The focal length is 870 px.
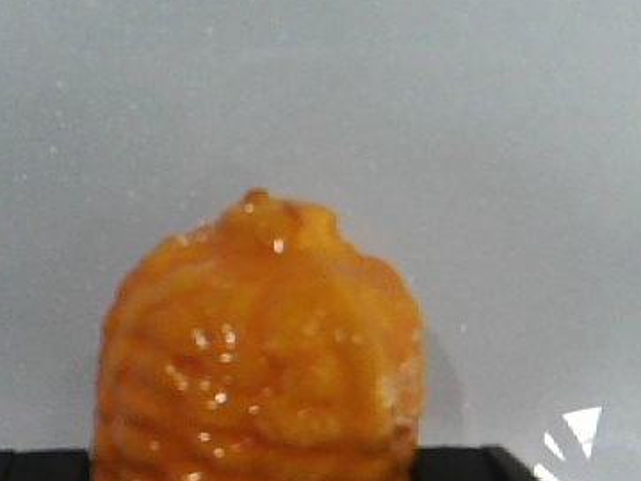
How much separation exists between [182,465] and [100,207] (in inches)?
2.43

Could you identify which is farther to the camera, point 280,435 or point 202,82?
point 202,82

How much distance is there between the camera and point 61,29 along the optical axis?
0.462 feet

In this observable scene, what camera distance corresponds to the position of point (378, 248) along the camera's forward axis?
14.5cm

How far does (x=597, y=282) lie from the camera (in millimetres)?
145

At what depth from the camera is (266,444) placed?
95mm

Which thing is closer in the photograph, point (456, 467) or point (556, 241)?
point (456, 467)

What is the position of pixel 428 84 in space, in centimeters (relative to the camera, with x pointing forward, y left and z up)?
(14.1, -1.7, 2.4)

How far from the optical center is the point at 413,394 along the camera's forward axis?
0.109 m

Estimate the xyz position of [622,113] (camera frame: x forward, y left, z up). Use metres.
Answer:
(0.141, -0.046, 0.019)

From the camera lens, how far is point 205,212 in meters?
0.145

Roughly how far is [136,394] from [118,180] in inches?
2.17

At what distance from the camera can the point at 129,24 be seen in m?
0.140

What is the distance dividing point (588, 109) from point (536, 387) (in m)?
0.045

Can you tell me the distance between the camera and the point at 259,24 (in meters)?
0.140

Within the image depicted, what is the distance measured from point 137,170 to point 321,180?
0.030 m

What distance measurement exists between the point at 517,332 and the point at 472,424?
1.7cm

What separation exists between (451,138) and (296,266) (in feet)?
0.160

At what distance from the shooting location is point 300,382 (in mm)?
96

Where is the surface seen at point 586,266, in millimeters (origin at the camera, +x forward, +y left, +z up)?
(145, -42, -4)

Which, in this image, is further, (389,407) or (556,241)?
(556,241)
